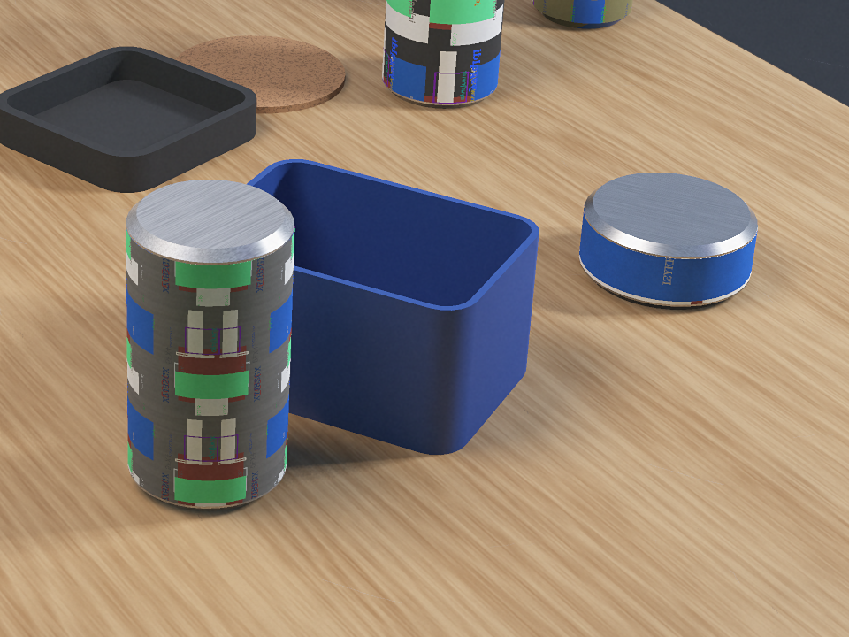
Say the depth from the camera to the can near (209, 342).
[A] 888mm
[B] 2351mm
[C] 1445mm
A
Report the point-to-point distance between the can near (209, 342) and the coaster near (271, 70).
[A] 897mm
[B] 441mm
B
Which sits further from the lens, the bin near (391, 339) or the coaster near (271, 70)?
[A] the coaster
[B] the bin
A
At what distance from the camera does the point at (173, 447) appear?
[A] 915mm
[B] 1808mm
A
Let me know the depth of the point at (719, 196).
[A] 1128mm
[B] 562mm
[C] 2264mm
A
